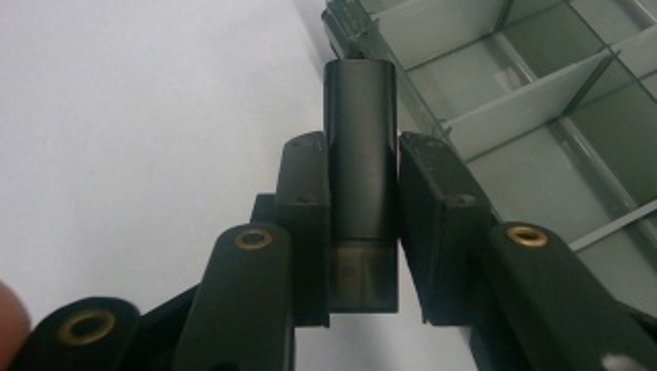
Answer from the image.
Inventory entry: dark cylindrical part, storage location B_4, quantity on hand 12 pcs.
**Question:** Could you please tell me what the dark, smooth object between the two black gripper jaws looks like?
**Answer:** A small dark cylinder

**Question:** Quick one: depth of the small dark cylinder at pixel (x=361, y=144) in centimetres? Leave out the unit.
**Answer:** 10.6

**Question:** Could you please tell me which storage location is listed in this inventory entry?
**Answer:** The listed storage location is B_4.

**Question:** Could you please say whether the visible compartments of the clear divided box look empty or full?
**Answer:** The visible compartments look empty.

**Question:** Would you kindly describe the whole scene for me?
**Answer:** Two black gripper jaws with brass-coloured rings at their joints are positioned on either side of a small dark cylinder. Beneath them is a plain pale surface, and a clear plastic box with dividers sits at the upper right. Part of what looks like a fingertip shows at the left edge.

